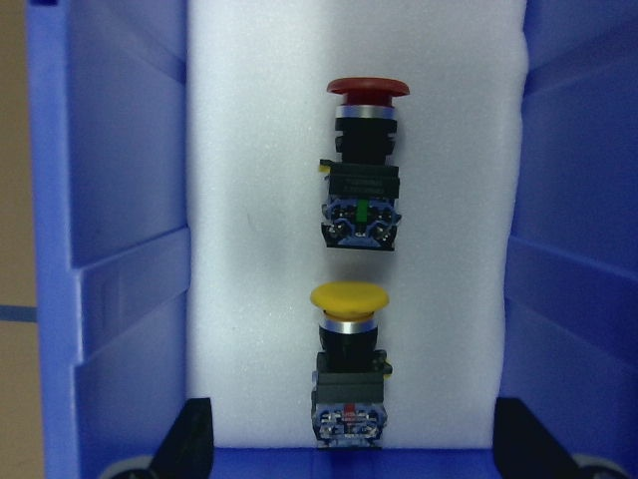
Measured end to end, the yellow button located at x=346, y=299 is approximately four centimetres.
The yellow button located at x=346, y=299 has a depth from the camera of twenty-two centimetres.
